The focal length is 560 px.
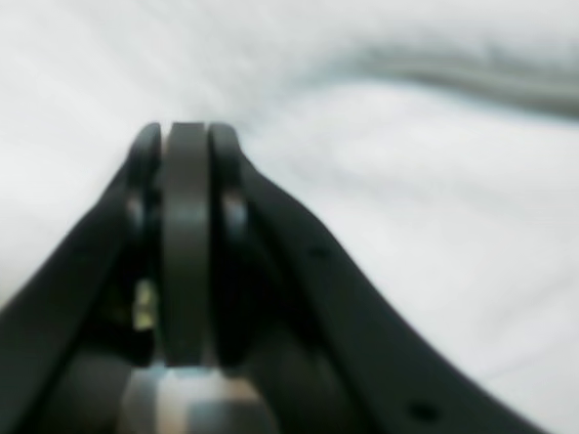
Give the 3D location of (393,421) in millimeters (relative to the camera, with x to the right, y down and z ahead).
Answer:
(10, 20, 59)

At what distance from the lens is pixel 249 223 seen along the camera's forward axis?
9.3 cm

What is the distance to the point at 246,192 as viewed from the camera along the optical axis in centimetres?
9.6

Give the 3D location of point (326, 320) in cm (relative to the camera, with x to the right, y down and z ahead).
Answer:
(0.4, 1.3, 7.1)

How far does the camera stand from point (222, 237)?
0.315ft

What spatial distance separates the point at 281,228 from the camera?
0.290ft

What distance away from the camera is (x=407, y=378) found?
64mm

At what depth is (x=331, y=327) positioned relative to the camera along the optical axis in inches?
2.78

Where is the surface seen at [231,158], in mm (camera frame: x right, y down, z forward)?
(-11, -11, 103)

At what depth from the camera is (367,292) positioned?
7.8 cm

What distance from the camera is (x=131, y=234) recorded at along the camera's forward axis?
88mm

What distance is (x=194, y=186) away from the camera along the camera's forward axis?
0.313 feet
